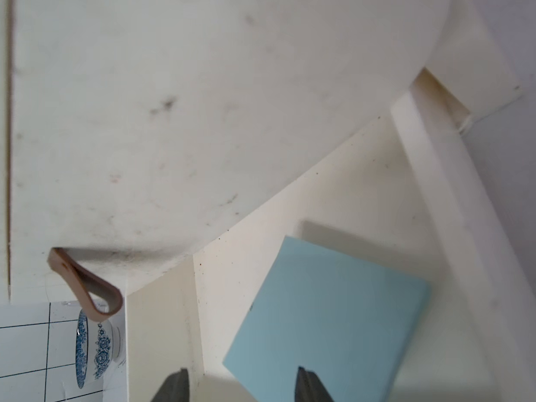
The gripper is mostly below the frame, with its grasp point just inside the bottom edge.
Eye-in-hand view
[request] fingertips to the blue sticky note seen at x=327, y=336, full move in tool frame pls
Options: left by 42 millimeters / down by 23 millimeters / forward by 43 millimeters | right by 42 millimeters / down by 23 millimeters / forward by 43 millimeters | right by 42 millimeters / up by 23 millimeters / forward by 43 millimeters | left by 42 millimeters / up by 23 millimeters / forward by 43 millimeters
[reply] right by 42 millimeters / down by 23 millimeters / forward by 43 millimeters
